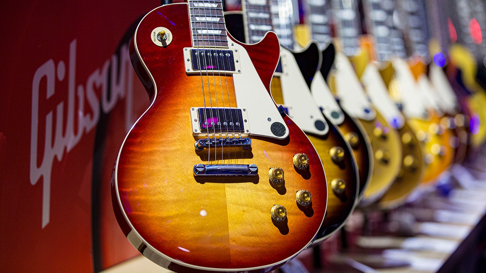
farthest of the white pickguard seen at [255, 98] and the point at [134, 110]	the point at [134, 110]
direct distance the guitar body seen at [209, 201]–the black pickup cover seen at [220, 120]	146 mm
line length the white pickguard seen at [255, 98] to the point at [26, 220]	466 mm
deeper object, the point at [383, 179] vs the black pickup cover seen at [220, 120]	the point at [383, 179]
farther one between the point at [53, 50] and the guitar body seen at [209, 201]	the point at [53, 50]
